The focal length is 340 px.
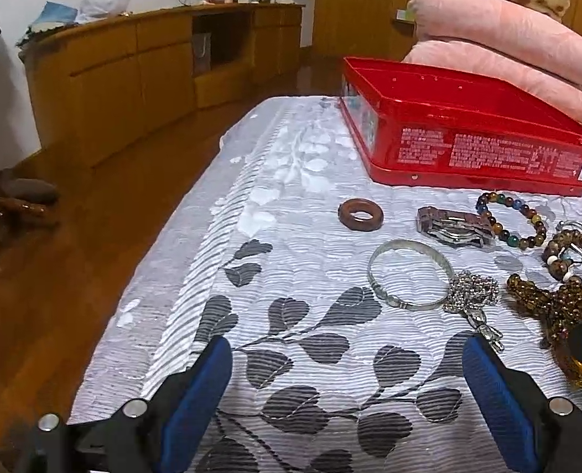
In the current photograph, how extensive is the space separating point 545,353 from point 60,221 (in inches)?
56.87

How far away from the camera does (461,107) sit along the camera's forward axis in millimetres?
420

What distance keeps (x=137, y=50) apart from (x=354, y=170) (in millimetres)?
1477

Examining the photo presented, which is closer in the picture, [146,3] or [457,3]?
[457,3]

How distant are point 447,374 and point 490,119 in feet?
0.636

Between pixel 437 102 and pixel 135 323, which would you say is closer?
pixel 135 323

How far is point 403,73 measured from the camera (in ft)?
1.306

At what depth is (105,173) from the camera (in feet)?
4.470

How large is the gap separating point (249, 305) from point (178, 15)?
1757 millimetres

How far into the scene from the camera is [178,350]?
0.461ft

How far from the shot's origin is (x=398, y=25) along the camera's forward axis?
3030 millimetres

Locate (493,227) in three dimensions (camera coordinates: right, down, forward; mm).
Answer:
(141, -7, 208)

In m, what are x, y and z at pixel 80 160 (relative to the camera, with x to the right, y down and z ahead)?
(-0.927, -0.327, 1.245)

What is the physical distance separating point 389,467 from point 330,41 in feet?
13.689

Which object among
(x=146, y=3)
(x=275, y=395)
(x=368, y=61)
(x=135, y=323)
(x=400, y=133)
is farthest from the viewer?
(x=146, y=3)

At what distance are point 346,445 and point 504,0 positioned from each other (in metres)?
1.145

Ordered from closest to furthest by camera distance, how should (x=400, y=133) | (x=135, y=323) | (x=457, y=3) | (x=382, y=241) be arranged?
(x=135, y=323), (x=382, y=241), (x=400, y=133), (x=457, y=3)

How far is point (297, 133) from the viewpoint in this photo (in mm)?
338

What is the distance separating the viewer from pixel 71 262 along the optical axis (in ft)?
3.105

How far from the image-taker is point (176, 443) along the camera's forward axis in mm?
68

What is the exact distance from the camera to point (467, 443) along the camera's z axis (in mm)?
100

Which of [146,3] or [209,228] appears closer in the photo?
[209,228]

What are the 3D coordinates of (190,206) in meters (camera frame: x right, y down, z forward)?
(-0.072, -0.021, 0.234)
